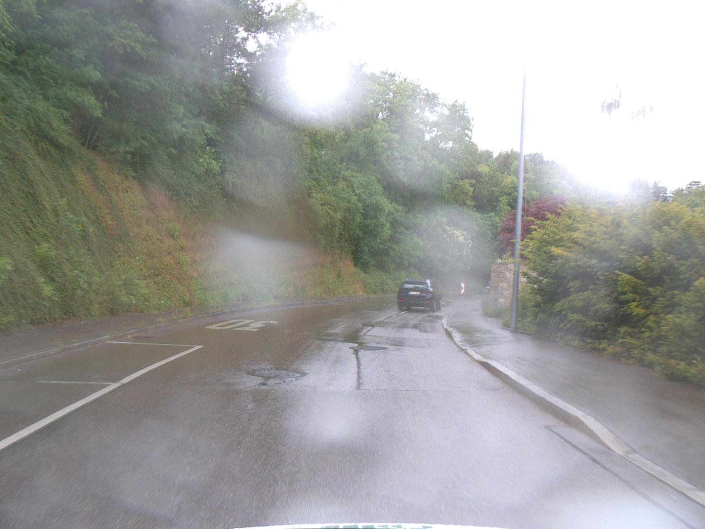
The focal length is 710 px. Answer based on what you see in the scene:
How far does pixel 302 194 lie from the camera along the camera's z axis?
43.2 m

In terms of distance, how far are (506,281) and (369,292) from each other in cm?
2460

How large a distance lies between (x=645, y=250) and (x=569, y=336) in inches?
115

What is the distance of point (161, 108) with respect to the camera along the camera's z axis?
24994 millimetres

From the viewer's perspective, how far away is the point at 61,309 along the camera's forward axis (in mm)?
15572

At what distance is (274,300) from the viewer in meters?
29.7

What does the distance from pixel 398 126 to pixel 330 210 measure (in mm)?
22903

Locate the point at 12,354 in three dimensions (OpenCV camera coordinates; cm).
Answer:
(-498, 126, 1035)

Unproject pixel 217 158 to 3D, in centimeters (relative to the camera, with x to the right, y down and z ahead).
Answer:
(-654, -491, 3438)

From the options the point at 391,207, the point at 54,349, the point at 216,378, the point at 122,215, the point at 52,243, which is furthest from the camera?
the point at 391,207

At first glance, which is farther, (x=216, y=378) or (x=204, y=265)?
(x=204, y=265)

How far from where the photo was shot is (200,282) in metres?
26.5

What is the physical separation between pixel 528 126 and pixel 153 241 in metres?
12.9

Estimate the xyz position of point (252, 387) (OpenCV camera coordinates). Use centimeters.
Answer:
(-128, 150, 909)

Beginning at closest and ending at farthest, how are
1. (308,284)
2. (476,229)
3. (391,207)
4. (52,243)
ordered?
(52,243), (308,284), (391,207), (476,229)

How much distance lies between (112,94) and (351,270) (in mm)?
30385

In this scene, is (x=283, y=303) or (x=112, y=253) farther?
(x=283, y=303)

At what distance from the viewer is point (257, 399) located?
8.10 metres

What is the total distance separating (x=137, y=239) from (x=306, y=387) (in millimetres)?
14818

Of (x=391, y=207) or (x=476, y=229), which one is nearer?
(x=391, y=207)

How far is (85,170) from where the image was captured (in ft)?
68.8

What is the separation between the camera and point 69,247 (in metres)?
16.8

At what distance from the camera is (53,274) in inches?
601
